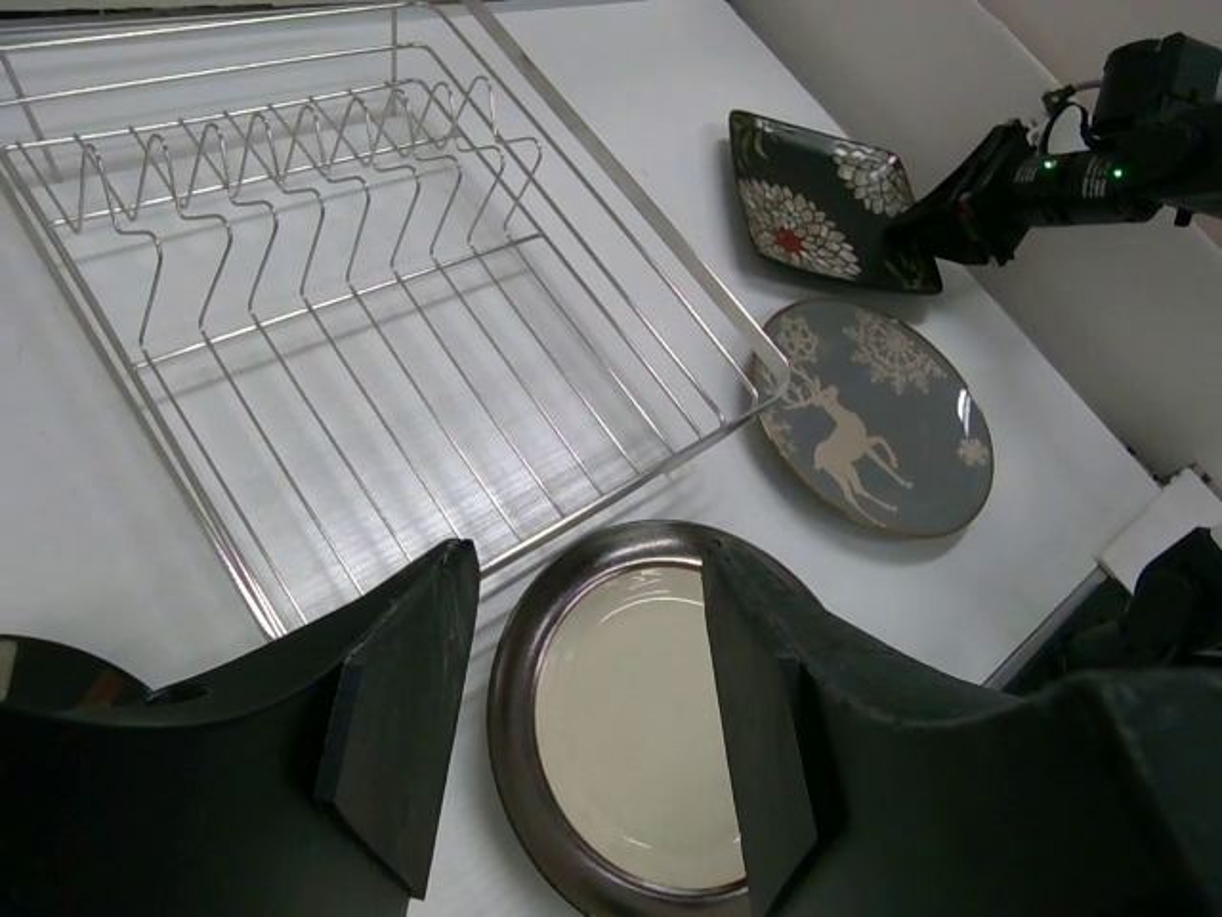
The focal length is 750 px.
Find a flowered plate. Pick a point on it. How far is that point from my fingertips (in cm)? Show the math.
Where the fingertips would meet: pixel (586, 550), depth ≈ 14.9 cm
Flowered plate: pixel (881, 425), depth ≈ 58.5 cm
Ahead = object depth - fingertip depth = 58.5 - 14.9 = 43.6 cm
Right of the fingertips ≈ 21.4 cm
Down from the fingertips ≈ -5.1 cm
Distance = sqrt(ahead^2 + right^2 + down^2) = sqrt(43.6^2 + 21.4^2 + (-5.1)^2) = 48.8 cm
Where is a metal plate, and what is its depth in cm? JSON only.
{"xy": [600, 889], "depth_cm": 35.5}
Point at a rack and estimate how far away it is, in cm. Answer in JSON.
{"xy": [388, 310], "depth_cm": 49.0}
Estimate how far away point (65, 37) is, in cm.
51.2
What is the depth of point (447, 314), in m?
0.504
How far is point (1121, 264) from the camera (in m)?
0.678
